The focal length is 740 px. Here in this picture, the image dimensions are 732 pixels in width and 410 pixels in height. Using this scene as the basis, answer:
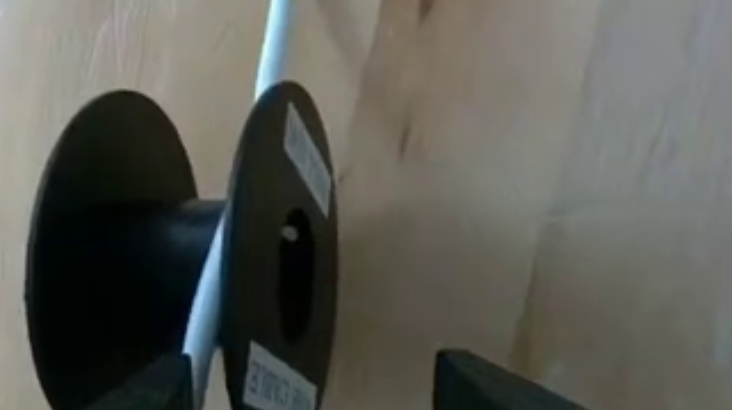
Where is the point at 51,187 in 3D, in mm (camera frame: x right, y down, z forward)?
(-51, -3, 114)

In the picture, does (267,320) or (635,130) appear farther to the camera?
(635,130)

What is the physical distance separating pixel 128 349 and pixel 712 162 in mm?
115

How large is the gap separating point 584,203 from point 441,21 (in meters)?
0.05

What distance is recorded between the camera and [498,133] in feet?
0.53

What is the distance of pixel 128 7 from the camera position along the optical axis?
178mm

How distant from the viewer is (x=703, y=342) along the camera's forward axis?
0.15 metres

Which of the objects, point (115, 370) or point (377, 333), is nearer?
point (115, 370)

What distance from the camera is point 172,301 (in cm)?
11.9

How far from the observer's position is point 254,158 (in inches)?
4.51

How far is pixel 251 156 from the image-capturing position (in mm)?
114

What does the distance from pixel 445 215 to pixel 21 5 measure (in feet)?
0.40

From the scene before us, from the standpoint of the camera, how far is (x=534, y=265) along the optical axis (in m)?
0.16

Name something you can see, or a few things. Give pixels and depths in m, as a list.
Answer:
- black spool [279,276]: 0.121 m

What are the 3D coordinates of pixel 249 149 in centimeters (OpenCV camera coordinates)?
(-1.8, -0.9, 11.3)

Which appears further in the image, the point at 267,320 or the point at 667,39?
the point at 667,39

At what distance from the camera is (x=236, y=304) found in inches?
4.23

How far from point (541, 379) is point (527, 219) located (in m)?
0.03
